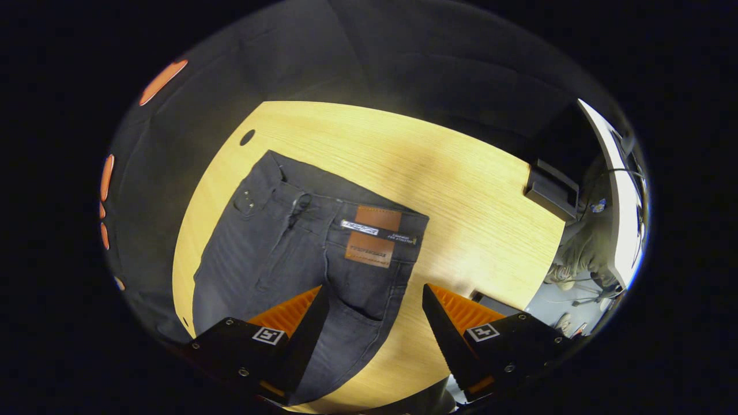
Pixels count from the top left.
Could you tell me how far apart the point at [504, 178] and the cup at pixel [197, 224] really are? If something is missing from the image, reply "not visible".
not visible

Where in the image do you see the wooden table, and how far from the camera (in centimetres)? If something is missing from the image, reply "not visible".
[460, 184], 19.9 cm

